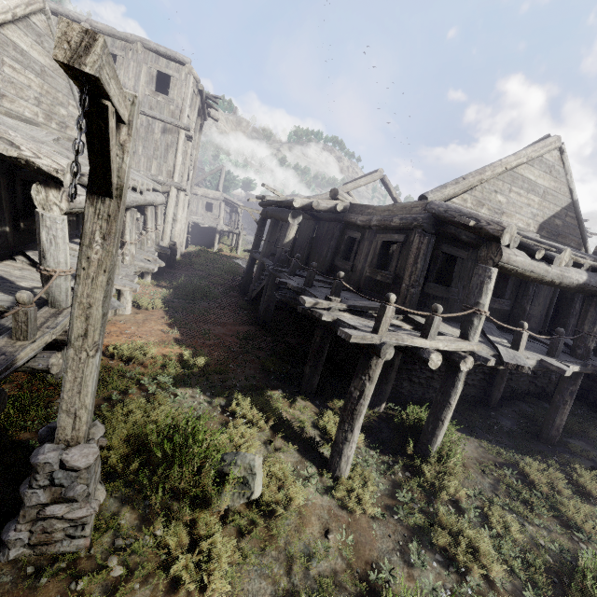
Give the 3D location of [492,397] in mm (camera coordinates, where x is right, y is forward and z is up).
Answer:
(6760, 10375, -3453)

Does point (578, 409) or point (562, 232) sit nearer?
point (562, 232)

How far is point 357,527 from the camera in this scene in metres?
5.02

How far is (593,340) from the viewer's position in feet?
26.6

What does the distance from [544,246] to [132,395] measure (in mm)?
9620

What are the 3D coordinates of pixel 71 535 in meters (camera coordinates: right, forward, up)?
(-2.52, 3.32, -2.64)

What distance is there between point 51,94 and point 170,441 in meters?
10.2

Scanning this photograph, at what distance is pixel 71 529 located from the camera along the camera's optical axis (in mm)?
3305

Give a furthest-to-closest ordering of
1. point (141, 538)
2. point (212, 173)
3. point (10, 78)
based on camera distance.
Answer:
point (212, 173), point (10, 78), point (141, 538)

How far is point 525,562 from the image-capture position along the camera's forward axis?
4906 millimetres

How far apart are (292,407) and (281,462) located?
5.12 feet

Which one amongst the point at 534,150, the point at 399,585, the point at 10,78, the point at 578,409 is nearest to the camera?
the point at 399,585

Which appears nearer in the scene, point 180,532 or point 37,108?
point 180,532

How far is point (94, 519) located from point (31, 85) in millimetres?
9998

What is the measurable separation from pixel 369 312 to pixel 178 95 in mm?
14638

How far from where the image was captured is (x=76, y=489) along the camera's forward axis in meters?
3.21

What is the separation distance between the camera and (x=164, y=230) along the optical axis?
1572cm

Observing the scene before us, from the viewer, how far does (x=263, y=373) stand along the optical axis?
26.8ft

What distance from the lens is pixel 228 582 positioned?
145 inches

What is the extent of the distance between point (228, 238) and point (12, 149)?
3609 cm

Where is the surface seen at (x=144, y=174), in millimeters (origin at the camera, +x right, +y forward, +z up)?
(-7746, 14977, 6201)

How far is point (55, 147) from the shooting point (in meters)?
6.60

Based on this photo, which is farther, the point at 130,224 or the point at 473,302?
the point at 130,224
